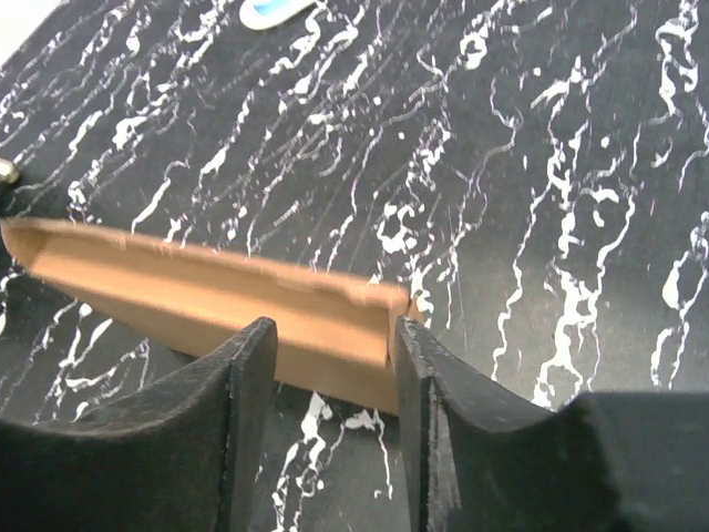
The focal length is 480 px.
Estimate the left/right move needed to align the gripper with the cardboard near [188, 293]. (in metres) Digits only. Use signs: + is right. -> -0.067
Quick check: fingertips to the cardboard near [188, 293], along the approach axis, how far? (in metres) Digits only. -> 0.048
